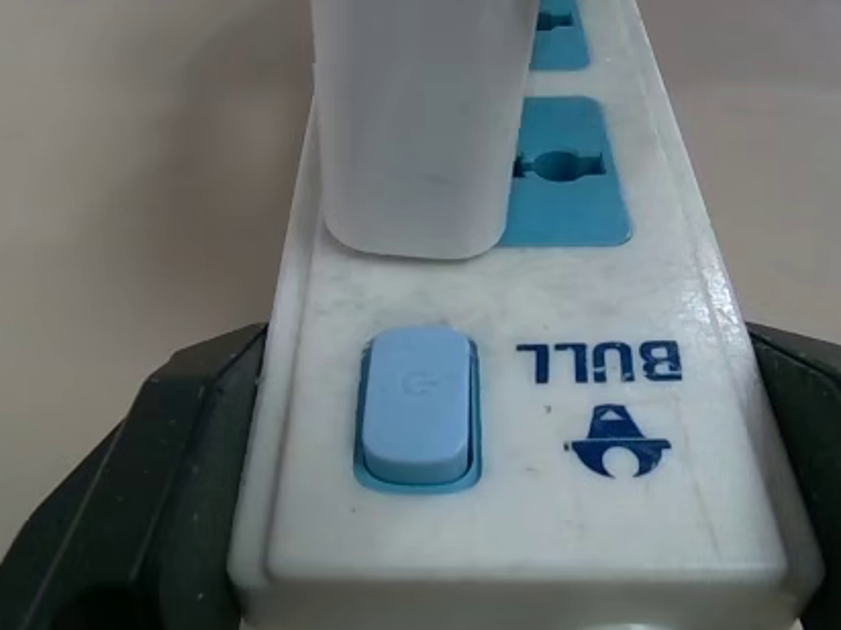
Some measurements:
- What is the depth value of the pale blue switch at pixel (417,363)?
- 4 inches
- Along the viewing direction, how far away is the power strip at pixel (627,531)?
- 3 inches
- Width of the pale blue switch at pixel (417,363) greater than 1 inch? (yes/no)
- no
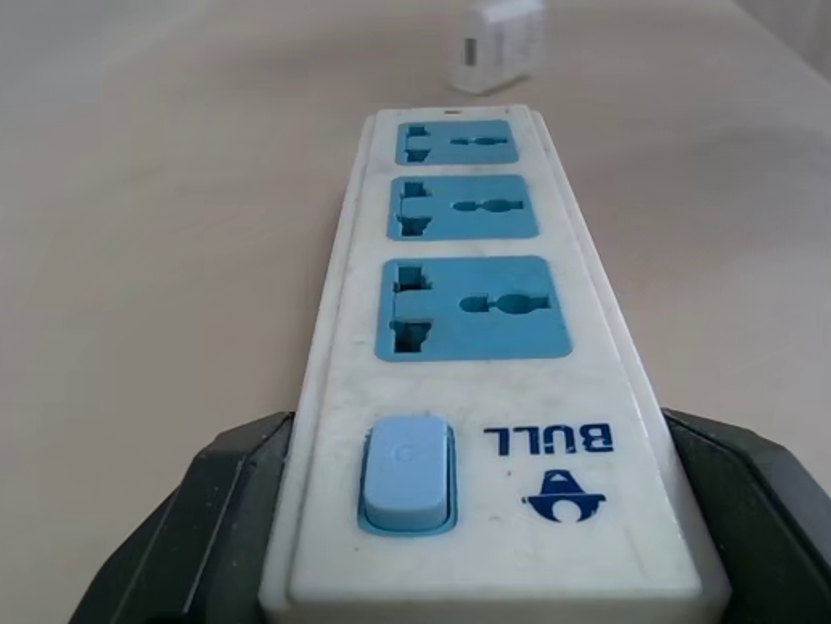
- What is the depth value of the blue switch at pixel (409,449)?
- 3 inches
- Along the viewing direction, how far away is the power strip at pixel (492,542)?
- 3 inches
